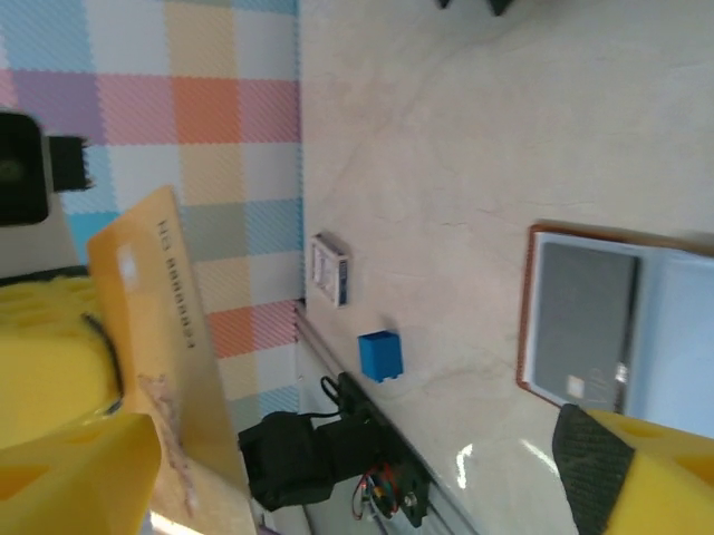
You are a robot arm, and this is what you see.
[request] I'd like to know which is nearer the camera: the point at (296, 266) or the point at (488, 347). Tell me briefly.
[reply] The point at (488, 347) is closer.
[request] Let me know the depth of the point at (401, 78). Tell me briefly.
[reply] Close to 0.367m.
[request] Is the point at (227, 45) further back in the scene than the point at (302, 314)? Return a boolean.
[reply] False
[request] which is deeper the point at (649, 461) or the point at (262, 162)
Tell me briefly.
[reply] The point at (262, 162), it's more distant.
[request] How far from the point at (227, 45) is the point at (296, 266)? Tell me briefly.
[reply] Just about 0.345m.
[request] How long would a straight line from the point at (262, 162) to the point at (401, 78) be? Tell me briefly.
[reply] Approximately 0.345m.
